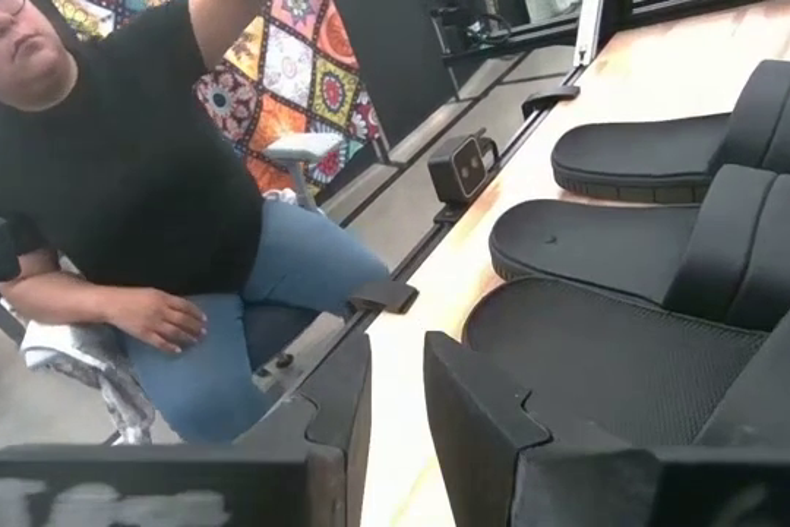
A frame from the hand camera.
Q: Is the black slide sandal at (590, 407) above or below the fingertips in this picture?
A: Below.
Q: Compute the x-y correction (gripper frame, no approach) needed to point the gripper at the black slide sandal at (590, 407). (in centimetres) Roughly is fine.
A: Right by 9 cm, then down by 7 cm.
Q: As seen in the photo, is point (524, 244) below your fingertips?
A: No.
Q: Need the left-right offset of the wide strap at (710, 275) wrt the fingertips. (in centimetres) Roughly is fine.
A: Right by 16 cm.
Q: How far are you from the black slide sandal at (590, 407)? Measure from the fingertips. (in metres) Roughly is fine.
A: 0.14 m.
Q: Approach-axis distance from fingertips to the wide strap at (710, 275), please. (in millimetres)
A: 105 mm.
